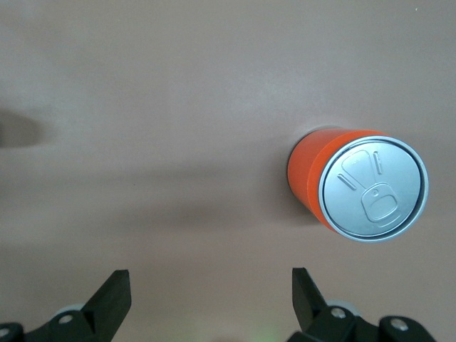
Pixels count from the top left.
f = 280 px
Operator: With 20 cm more along my pointing direction, would I still be short of the large can? (Y/N)
Robot: Y
Operator: How should I move, left or right, to get my gripper in line with the large can? Tell me briefly.
Robot: I'm going with right.
Operator: My hand camera: how far up or down to the large can from my aim? Tell me briefly.
Robot: Should be 1.7 cm up.
